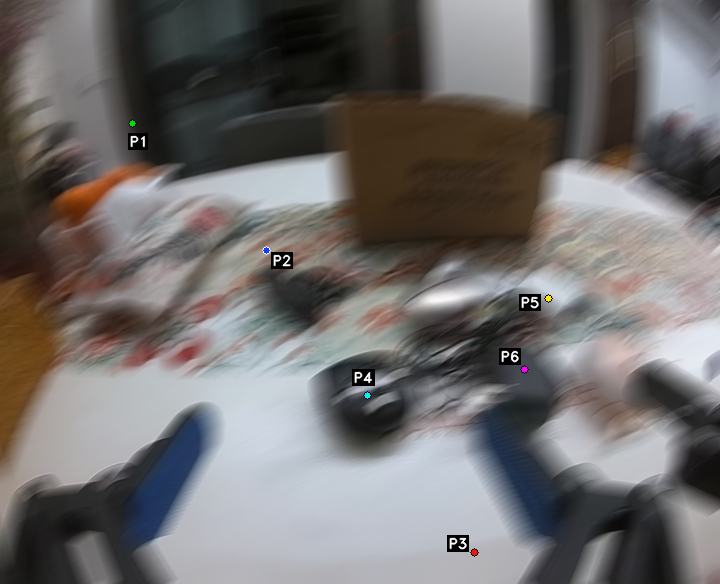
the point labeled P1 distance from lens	120 cm
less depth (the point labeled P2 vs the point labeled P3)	the point labeled P3
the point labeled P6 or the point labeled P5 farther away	the point labeled P5
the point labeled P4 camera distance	17 cm
